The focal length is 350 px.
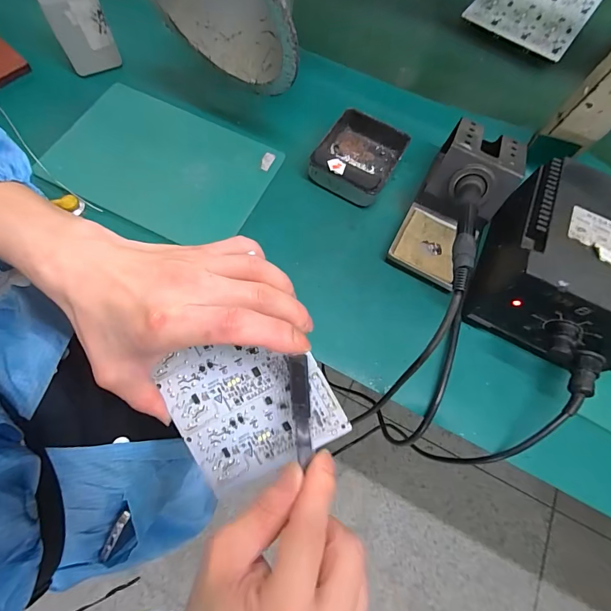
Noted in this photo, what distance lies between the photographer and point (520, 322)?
0.31 m

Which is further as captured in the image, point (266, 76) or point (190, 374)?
point (266, 76)

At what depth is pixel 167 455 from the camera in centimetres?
45.0

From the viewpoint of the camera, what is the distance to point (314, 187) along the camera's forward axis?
1.222ft

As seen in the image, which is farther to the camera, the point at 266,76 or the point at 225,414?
the point at 266,76

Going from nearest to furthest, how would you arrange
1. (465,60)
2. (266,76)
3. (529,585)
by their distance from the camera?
(266,76), (465,60), (529,585)

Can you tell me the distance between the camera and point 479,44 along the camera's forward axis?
0.46 metres

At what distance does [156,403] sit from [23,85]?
0.42m

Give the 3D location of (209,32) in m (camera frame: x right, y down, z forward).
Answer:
(-0.100, -0.284, 0.347)

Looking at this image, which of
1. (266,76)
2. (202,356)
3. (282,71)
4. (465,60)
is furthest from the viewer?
(465,60)

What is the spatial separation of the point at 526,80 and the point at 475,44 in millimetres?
81

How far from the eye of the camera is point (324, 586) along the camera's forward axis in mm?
180

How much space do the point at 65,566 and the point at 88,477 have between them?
101 millimetres

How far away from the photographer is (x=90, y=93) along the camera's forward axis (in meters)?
0.38

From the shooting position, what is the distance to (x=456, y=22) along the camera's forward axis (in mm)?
469

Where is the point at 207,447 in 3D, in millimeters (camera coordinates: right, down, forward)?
(-68, 97, 244)

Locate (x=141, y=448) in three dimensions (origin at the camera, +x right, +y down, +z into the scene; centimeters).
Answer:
(-19.4, 16.6, 41.4)

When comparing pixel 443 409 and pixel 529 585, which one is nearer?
pixel 443 409

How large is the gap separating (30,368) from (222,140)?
332 mm

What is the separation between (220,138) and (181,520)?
55.2 cm

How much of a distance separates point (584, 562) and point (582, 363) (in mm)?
1013

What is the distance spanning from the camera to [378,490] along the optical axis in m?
0.96

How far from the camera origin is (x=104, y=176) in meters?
0.36
